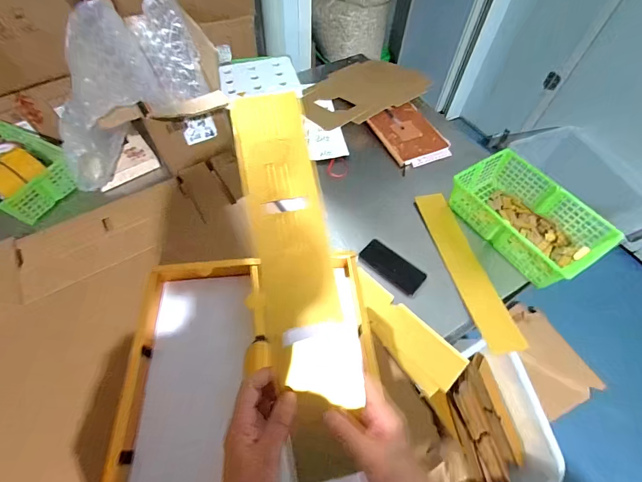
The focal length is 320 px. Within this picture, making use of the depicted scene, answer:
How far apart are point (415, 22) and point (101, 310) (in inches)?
88.38

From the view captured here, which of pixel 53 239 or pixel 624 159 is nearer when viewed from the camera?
pixel 53 239

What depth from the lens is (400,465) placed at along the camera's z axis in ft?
0.954

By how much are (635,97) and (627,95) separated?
32 mm

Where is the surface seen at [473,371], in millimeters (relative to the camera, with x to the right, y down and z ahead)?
(493, 425, 1048)

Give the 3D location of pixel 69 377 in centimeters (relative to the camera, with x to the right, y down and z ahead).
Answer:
(-51.7, 28.0, 64.7)

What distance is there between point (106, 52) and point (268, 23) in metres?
0.698

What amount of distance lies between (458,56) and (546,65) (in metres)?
0.435

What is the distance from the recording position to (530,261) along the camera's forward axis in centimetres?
74.7

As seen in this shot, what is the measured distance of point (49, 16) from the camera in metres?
0.817

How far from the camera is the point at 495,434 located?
105.4 centimetres

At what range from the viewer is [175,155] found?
2.897 ft

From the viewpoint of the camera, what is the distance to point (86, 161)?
80.0cm

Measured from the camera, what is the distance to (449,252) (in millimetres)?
776

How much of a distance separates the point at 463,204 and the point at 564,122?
1335 millimetres

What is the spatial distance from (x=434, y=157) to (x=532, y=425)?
0.895 metres

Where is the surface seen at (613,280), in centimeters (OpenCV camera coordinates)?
(142.1, 19.2, 158.2)

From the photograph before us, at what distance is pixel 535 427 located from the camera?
101.7 cm

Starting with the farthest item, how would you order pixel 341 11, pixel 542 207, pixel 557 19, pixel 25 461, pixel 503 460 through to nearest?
pixel 341 11, pixel 557 19, pixel 503 460, pixel 542 207, pixel 25 461

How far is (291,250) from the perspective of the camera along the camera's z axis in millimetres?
363

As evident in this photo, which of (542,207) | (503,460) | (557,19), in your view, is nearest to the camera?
(542,207)

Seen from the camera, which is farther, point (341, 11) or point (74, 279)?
point (341, 11)

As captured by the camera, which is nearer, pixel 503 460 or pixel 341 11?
pixel 503 460
